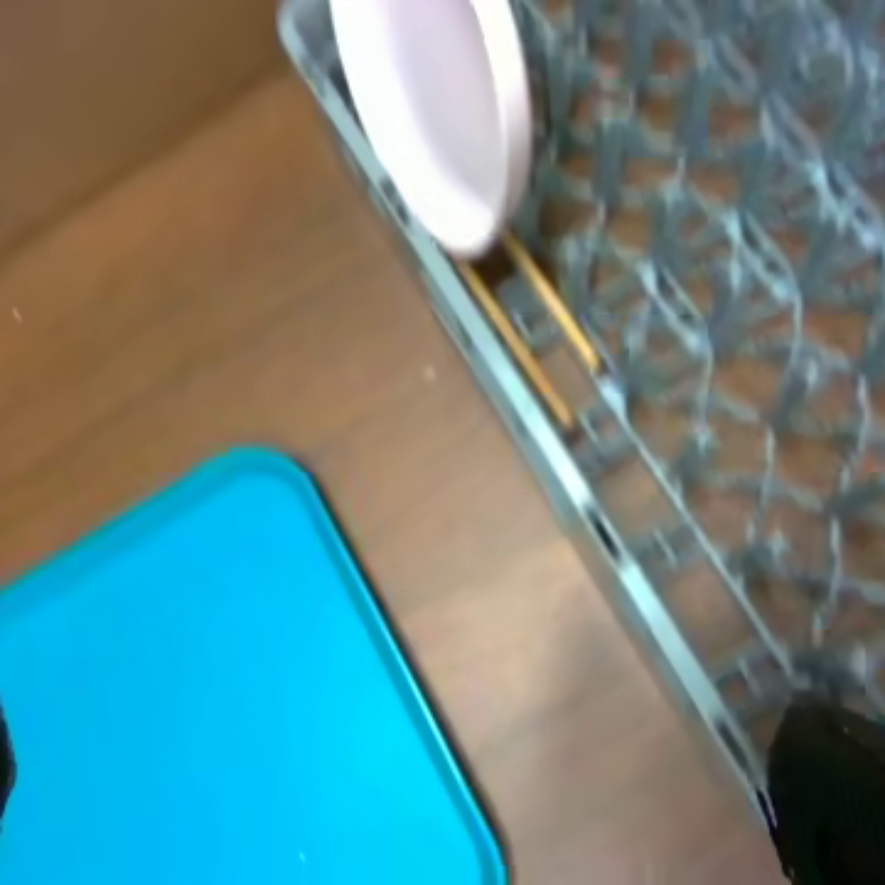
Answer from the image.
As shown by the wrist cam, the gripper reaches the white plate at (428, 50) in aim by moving up.
